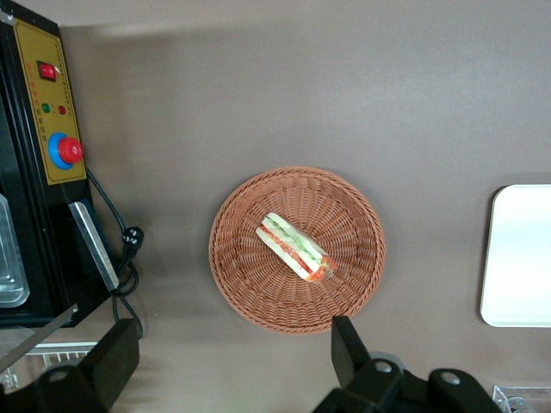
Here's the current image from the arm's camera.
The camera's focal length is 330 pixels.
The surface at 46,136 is 3.9 in above the table.
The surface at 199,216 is 0.0 in above the table.
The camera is 23.0 in above the table.
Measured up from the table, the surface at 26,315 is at 4.7 in.
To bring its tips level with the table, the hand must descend 17.2 in.
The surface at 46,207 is 4.9 in above the table.
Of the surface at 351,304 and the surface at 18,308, the surface at 18,308 is higher.
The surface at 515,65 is 0.0 in above the table.
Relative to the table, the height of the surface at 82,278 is 3.0 in.
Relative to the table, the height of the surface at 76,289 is 3.9 in.
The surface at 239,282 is 1.0 in above the table.
